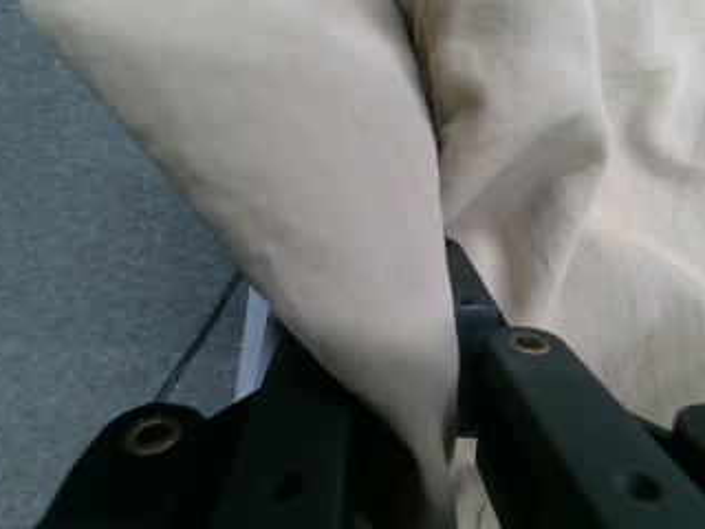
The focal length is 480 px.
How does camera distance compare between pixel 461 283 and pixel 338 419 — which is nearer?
pixel 338 419

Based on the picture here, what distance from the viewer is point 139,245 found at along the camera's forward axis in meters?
0.767

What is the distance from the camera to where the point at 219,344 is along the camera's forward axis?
2.541 feet

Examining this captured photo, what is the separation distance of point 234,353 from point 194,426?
0.744 m

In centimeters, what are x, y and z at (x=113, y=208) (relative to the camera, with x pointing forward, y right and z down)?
(76.6, -37.9, -8.9)

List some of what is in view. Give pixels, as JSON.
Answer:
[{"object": "pale cloth", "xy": [316, 199]}]

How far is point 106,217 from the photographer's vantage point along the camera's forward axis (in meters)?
0.762

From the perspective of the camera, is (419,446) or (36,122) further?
(36,122)

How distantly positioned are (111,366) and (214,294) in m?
0.187

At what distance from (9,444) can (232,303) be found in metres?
0.370

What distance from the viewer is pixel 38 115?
76.3 centimetres

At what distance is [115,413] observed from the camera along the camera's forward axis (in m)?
0.732

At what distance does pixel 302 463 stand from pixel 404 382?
22 millimetres

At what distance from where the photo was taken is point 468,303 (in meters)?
0.085

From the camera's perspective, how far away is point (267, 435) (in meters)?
0.061

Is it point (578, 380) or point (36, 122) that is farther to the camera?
point (36, 122)

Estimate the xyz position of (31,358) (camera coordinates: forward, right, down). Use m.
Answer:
(0.717, -0.476, 0.139)

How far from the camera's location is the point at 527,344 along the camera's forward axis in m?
0.077
